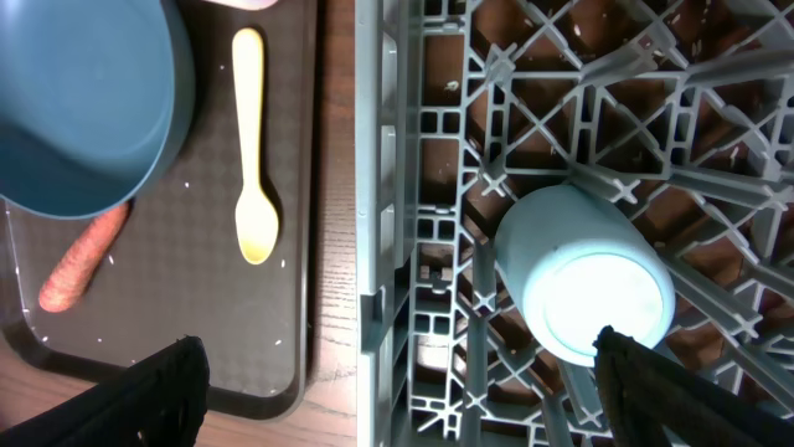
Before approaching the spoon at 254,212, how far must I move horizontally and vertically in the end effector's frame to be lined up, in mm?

101 mm left; 44 mm down

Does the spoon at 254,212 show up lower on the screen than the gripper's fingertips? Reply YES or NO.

NO

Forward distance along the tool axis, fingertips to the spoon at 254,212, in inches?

8 in

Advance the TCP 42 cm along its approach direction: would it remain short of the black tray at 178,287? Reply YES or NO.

NO

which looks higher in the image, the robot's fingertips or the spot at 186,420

The robot's fingertips

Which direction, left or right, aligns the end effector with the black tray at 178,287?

Left

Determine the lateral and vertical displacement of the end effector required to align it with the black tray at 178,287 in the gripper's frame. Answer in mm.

177 mm left; 113 mm down

